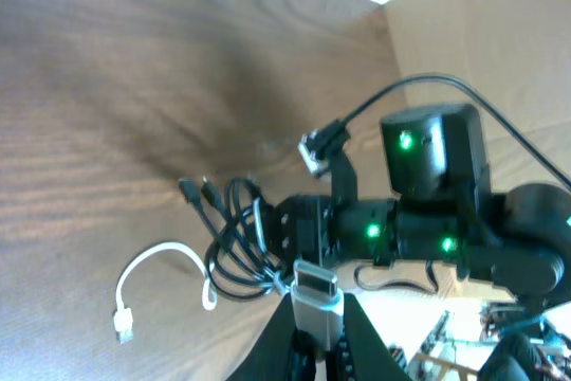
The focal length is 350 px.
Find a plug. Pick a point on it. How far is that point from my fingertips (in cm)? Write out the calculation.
Where the fingertips would meet: pixel (318, 312), depth ≈ 9.5 cm
Plug: pixel (123, 319), depth ≈ 32.8 cm
Ahead = object depth − fingertip depth = 32.8 − 9.5 = 23.3 cm
Right of the fingertips ≈ -19.0 cm
Down from the fingertips ≈ 8.9 cm
Distance = √(ahead² + right² + down²) = √(23.3² + (-19.0)² + 8.9²) = 31.4 cm
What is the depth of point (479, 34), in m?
0.765
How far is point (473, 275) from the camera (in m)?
0.239
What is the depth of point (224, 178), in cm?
44.0
